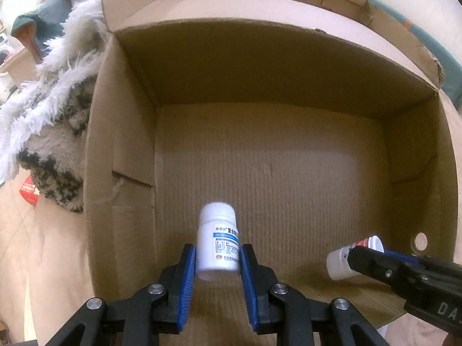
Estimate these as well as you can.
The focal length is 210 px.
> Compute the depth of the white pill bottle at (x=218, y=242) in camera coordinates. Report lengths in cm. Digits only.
11.0
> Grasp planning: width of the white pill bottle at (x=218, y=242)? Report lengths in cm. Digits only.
2.4
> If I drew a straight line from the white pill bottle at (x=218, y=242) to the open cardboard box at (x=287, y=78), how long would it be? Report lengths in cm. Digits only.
13.3
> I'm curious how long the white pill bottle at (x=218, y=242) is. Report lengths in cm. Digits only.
4.5
